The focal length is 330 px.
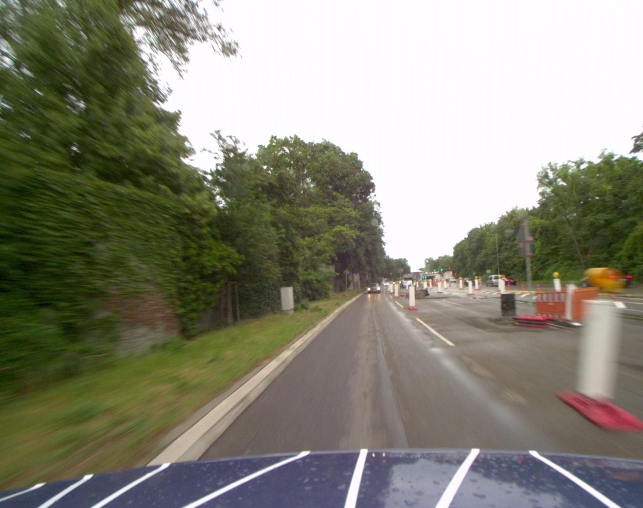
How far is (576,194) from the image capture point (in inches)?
1318

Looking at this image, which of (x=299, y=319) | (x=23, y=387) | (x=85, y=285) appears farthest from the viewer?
(x=299, y=319)

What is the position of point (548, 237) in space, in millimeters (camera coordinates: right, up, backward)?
(34711, 2541, -46289)

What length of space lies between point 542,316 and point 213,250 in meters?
11.7

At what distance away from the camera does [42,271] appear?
7.51 meters

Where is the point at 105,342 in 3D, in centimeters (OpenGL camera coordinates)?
(-476, -203, -801)

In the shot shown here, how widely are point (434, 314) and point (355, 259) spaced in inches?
1549

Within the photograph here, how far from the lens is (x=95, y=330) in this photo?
7.94 metres

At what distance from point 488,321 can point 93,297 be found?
1219 cm

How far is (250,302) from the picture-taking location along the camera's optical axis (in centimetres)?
1659

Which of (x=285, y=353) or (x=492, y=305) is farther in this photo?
(x=492, y=305)

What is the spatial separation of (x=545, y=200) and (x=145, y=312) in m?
49.2

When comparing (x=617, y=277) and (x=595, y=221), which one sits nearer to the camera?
(x=617, y=277)

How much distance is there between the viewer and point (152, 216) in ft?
30.9

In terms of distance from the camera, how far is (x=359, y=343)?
28.9 feet

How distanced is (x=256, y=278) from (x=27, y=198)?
740 centimetres

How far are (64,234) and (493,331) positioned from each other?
11.2 meters

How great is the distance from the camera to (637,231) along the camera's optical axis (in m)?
25.6

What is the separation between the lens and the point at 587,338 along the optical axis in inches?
122

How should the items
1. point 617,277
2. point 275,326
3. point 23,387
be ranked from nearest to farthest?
1. point 23,387
2. point 275,326
3. point 617,277

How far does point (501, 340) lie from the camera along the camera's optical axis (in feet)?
26.8

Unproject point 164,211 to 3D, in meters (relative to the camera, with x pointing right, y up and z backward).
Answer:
(-4.16, 1.11, -9.85)
